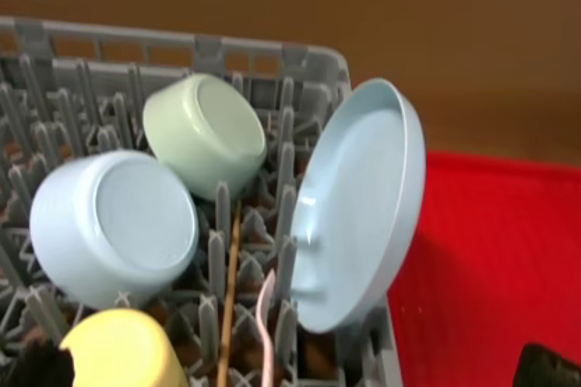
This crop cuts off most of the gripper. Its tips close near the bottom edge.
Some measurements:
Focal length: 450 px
Could you estimate how far the red serving tray @ (537, 267) is from the camera? I need it in centimetres. Leave out the unit.
Answer: 44.6
Does the end effector need a leftward or rightward shift to align with the yellow cup @ (130, 383)?
Answer: left
Tell me the distance from the viewpoint to the yellow cup @ (130, 383). I need it in centimetres. Leave out the unit.
Answer: 21.8
How far up or down in the gripper frame must the TCP shift to be aligned with the yellow cup @ (130, 383)? I need it in centimetres.
Answer: 10.0 down
